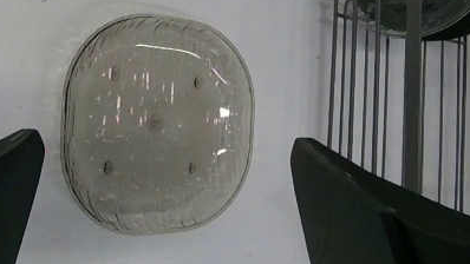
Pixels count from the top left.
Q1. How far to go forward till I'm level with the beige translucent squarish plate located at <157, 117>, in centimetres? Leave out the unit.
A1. 11

